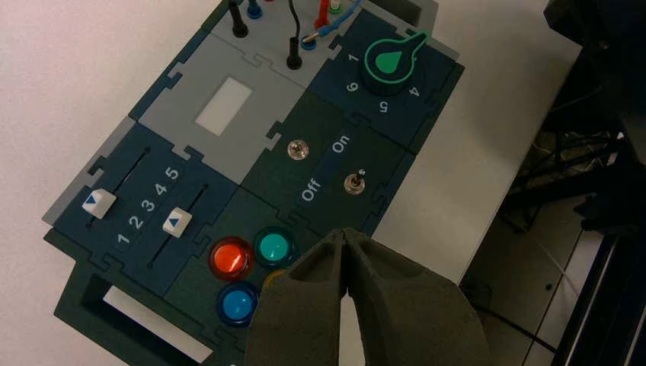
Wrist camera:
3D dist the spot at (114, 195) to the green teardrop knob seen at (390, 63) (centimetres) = 24.3
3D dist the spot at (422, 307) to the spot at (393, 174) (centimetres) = 20.8
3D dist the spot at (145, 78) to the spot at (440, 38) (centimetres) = 35.4
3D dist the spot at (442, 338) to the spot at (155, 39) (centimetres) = 42.9
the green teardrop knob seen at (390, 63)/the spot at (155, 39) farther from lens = spot at (155, 39)
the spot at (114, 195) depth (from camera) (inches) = 10.0
